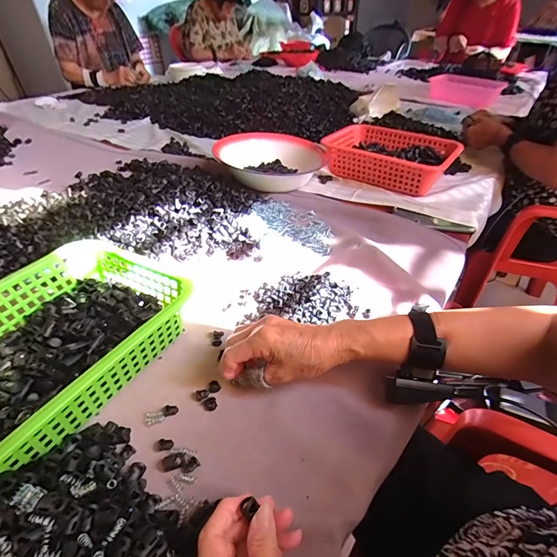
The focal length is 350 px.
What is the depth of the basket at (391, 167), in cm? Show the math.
Opposite edges: (320, 140), (450, 165)
True size ≈ 33.5 cm
Apparent size = √((450 − 320)² + (165 − 140)²) = 132 px
Distance from the camera = focal length × true size ÷ apparent size = 350 × 33.5 ÷ 132 = 88.8 cm
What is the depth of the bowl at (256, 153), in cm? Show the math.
Opposite edges: (212, 151), (327, 159)
True size ≈ 27.5 cm
Apparent size = √((327 − 212)² + (159 − 151)²) = 115 px
Distance from the camera = focal length × true size ÷ apparent size = 350 × 27.5 ÷ 115 = 83.7 cm
